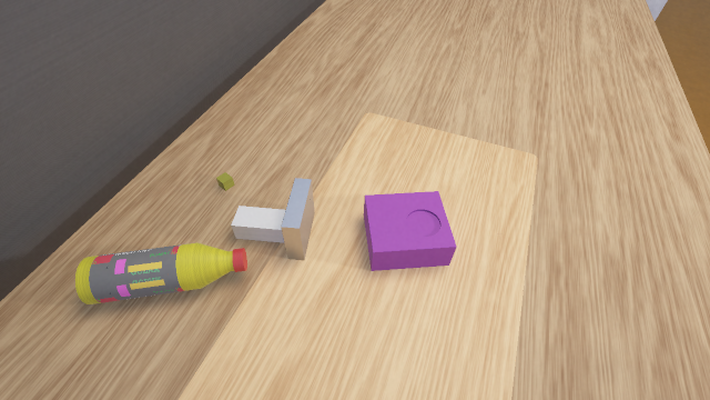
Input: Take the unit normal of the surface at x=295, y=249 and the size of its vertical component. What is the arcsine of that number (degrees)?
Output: 0
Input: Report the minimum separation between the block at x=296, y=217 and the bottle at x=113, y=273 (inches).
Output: 2.1
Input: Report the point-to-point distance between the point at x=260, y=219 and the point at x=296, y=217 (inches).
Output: 3.1
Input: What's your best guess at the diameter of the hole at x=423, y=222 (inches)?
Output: 1.9
